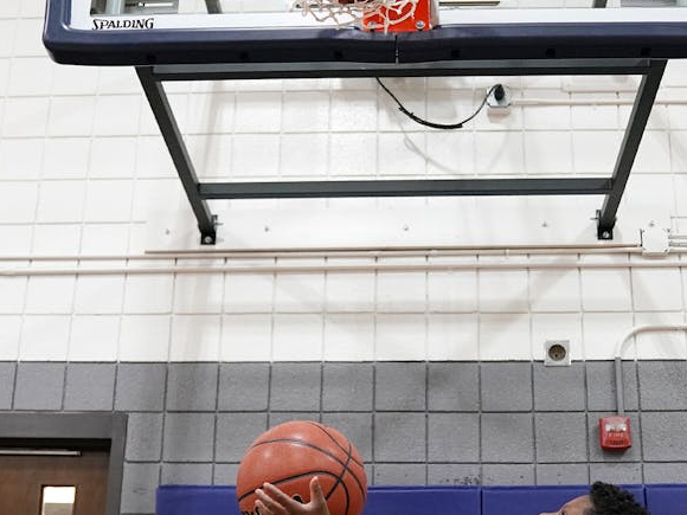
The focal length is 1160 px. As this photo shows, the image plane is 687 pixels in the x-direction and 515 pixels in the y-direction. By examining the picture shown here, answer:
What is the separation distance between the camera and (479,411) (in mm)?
5332

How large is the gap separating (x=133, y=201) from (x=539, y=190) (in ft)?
6.67

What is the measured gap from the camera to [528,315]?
18.1 feet

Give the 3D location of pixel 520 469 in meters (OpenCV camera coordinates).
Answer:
(0.81, 0.96, 5.21)

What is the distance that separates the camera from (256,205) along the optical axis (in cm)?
581

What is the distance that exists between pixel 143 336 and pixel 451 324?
148 cm

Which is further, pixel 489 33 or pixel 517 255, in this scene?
pixel 517 255

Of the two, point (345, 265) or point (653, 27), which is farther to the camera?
point (345, 265)

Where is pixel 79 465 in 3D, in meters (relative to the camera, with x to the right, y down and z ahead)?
(-1.24, 0.98, 5.43)

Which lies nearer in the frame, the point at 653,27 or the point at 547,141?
the point at 653,27

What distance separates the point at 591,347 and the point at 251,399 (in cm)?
162

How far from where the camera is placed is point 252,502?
97.0 inches

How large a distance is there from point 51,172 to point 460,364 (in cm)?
229

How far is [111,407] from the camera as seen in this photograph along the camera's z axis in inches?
214

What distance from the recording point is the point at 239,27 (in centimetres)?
393

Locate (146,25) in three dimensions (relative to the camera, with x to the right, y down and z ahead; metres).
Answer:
(-0.65, -0.77, 3.92)

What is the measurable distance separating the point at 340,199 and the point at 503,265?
34.2 inches

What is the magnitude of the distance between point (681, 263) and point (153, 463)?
8.81ft

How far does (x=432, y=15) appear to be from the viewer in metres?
3.82

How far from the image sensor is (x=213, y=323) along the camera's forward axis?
558cm

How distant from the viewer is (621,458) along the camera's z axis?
17.1 ft
